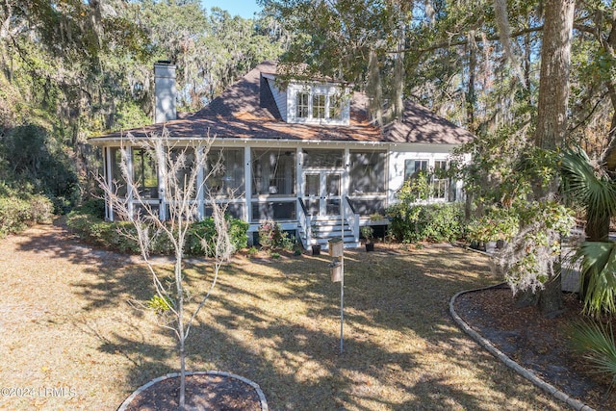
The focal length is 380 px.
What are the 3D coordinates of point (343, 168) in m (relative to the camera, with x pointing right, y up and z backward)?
(1.24, 1.29, -13.49)

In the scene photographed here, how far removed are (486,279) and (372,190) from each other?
5.86 metres

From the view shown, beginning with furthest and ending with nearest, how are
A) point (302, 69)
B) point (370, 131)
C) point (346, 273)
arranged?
point (370, 131), point (302, 69), point (346, 273)

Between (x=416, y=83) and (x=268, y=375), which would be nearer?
(x=268, y=375)

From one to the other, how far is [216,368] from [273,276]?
414 cm

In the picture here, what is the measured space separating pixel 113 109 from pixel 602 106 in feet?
67.0

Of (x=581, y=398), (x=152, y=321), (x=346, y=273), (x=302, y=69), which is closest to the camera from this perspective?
(x=581, y=398)

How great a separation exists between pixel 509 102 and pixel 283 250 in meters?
9.45

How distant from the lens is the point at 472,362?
17.4 ft

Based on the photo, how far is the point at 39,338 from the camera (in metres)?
5.53

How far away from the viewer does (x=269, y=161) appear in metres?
13.1

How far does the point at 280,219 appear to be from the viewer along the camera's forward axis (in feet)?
41.5

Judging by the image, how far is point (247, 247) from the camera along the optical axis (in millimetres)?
11812

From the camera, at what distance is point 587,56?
34.7 feet

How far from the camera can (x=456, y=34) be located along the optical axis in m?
8.72

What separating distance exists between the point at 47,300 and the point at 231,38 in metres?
27.5

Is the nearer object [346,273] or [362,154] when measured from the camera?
[346,273]

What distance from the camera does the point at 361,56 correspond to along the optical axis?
1004 centimetres

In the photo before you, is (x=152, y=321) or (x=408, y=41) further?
(x=408, y=41)

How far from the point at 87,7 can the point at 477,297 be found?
12360 millimetres

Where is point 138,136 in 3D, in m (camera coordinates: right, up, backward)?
(-4.85, 1.98, -10.90)

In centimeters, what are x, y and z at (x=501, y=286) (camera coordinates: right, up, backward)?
(417, -174, -820)

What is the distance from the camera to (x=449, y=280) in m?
8.99
